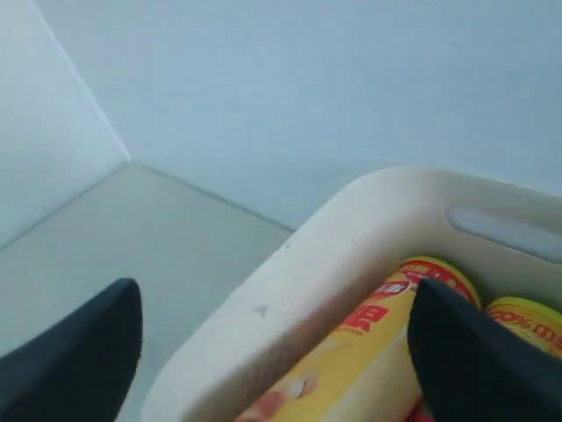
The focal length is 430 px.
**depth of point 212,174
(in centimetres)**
Looks like 56.5 centimetres.

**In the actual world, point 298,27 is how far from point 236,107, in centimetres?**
13.6 centimetres

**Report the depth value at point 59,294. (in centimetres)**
Somewhere near 52.7 centimetres.

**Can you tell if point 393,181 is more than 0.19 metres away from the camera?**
Yes

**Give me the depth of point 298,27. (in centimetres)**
Its depth is about 31.3 centimetres.

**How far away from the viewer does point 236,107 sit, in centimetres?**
The camera is 43.2 centimetres from point 236,107.

